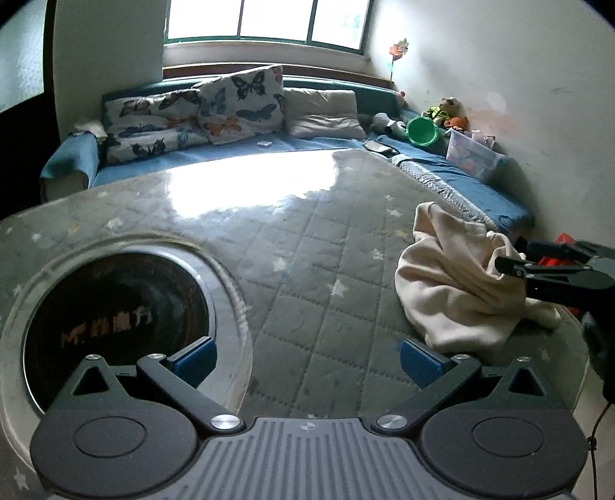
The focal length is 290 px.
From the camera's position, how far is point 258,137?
1622 mm

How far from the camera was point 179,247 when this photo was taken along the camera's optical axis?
32.2 cm

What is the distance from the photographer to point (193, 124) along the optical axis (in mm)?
1445

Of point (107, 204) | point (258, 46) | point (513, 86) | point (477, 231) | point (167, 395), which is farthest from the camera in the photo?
point (258, 46)

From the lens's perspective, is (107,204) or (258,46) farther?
(258,46)

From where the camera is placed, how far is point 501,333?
0.839 feet

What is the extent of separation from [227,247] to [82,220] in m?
0.27

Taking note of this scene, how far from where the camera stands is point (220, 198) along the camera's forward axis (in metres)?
0.41

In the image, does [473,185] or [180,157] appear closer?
[180,157]

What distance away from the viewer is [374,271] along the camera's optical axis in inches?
13.30

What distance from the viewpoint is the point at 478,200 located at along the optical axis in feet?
4.54

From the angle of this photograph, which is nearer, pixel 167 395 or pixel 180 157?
pixel 167 395

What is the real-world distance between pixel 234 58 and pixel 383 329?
263.1 centimetres

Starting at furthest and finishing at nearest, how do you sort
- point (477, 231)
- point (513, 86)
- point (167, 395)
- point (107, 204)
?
1. point (513, 86)
2. point (107, 204)
3. point (477, 231)
4. point (167, 395)

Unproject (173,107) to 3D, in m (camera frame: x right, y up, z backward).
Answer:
(-0.796, 0.971, -1.348)

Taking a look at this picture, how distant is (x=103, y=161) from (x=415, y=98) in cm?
250.9

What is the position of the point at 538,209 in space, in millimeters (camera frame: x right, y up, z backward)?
(1567, 428, -1450)

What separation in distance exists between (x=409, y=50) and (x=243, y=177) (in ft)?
8.63

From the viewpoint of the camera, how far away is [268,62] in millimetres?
2080

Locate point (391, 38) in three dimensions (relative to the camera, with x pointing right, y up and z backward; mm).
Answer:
(823, 2336, -2054)

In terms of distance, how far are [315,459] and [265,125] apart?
1908 mm

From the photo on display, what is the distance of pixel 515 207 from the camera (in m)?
1.44

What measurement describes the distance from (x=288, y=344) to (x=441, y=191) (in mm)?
1512
